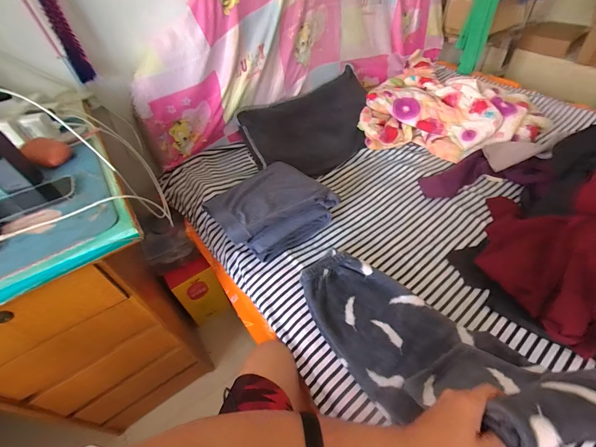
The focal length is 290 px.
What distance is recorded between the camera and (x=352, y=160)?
3.609 feet

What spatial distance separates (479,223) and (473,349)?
44.5 centimetres

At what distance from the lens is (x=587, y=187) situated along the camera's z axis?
0.666 metres

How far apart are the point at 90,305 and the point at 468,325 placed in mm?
795

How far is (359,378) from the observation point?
22.73 inches

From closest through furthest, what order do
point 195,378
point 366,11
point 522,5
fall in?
point 195,378, point 366,11, point 522,5

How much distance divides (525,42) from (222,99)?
216.1 cm

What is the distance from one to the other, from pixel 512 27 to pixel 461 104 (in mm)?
835

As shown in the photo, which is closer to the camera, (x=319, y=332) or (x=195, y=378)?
(x=319, y=332)

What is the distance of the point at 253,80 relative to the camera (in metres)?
1.034

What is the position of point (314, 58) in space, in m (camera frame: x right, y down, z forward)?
(0.067, -0.658, 1.145)

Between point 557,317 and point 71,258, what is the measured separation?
0.885m

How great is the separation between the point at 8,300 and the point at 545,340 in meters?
0.984

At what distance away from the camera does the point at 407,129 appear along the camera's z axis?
44.51 inches

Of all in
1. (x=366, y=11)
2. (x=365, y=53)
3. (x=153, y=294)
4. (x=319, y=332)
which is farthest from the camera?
(x=365, y=53)

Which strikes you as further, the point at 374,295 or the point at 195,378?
the point at 195,378

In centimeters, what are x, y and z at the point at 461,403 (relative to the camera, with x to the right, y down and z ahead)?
(19.7, 21.7, 34.7)

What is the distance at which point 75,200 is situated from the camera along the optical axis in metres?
0.524

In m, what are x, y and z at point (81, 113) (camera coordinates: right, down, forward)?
(-0.569, -0.290, 0.756)

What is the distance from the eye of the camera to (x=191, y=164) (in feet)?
3.340

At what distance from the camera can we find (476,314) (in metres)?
0.675

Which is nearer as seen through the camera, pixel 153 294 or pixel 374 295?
pixel 374 295

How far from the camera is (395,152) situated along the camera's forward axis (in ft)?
3.633
